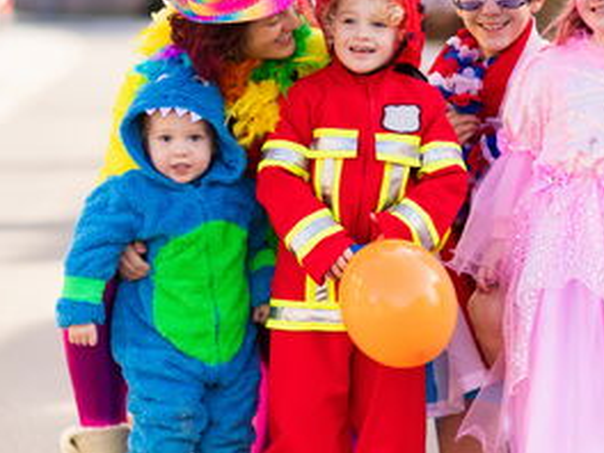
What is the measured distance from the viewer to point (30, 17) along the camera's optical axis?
79306 millimetres

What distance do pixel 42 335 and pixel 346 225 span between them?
13.1 ft

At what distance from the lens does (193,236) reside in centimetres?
547

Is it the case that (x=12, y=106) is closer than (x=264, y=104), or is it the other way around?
(x=264, y=104)

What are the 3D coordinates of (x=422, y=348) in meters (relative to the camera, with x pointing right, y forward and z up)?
(0.31, 5.13, -0.31)

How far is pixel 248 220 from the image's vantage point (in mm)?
5582

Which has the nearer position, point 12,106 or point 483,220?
point 483,220

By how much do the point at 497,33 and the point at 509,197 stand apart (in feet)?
1.81

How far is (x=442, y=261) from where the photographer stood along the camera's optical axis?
19.2 ft

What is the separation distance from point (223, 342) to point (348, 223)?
0.47 meters

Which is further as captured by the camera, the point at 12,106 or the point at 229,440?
the point at 12,106

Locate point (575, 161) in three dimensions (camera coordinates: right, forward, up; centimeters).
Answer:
(75, 552, 18)

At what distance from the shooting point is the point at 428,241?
5.42 m

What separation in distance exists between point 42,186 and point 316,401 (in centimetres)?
1104

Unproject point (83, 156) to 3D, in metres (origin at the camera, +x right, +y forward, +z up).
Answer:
(-2.08, 19.20, 0.67)

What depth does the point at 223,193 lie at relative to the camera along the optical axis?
553 cm

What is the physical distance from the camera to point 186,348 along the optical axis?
5431mm

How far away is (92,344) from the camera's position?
5.52 metres

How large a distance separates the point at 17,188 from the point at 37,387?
8.29 meters

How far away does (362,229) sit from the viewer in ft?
18.1

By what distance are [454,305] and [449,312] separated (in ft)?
0.16
